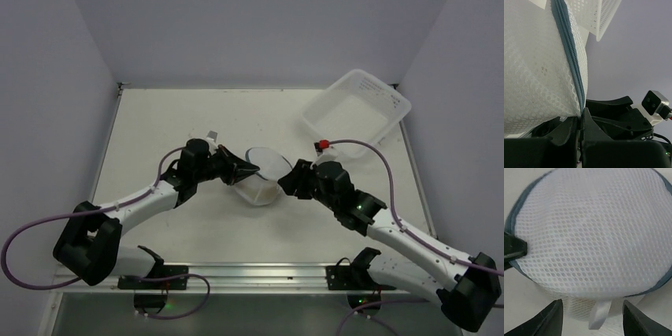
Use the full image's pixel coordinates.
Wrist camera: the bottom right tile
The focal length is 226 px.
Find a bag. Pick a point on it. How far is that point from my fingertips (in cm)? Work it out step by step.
Where the fingertips would meet: at (590, 300), depth ≈ 14.9 cm
Bag: at (600, 224), depth ≈ 19.1 cm
Ahead = object depth − fingertip depth = 19.1 − 14.9 = 4.2 cm
Right of the fingertips ≈ 0.7 cm
Down from the fingertips ≈ -5.9 cm
Straight-line distance = √(ahead² + right² + down²) = √(4.2² + 0.7² + (-5.9)²) = 7.3 cm
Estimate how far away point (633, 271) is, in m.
0.19
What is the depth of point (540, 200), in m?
0.21
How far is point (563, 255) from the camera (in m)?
0.18
